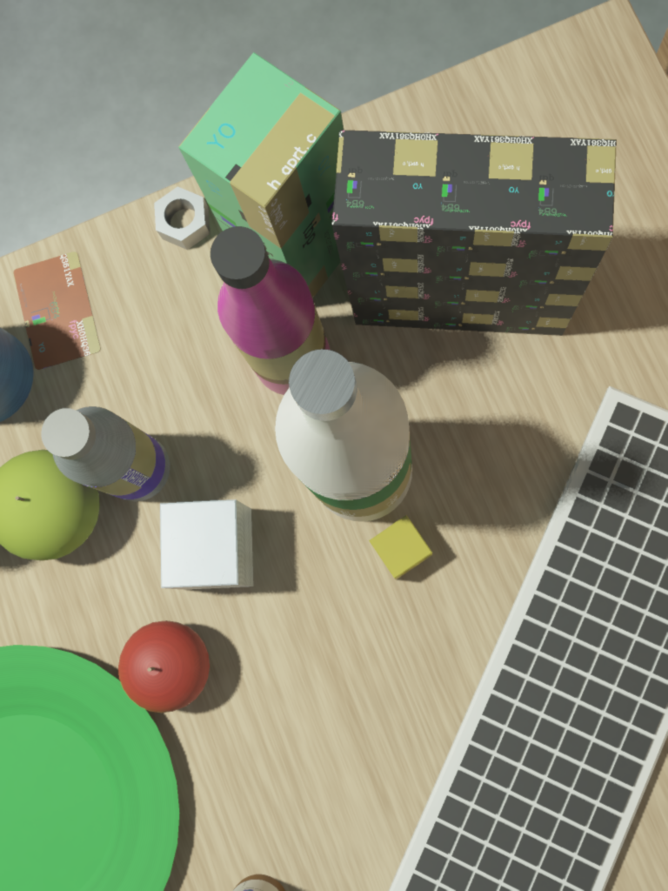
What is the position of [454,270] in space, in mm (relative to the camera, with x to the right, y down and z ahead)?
(75, -110, 627)

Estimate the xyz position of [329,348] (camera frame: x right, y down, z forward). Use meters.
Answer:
(-0.004, -0.073, 0.757)

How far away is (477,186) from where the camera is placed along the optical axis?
563 millimetres

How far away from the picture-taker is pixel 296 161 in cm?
58.0

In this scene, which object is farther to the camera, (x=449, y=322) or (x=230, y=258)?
(x=449, y=322)

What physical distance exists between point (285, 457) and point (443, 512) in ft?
0.696

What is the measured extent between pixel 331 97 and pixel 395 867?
1320 mm

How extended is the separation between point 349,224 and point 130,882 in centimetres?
47.9

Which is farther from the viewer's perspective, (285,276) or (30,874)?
(30,874)

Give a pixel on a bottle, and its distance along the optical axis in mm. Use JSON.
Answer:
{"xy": [106, 452], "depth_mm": 639}

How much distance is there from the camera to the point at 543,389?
748 mm

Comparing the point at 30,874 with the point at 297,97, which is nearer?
the point at 297,97

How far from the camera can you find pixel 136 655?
0.687 metres

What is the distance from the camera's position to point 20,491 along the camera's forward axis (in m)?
0.694

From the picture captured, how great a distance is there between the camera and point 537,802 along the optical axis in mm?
686

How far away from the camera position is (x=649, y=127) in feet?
2.538

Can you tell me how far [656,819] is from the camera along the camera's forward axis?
69.4cm

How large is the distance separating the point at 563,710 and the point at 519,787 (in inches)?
2.39
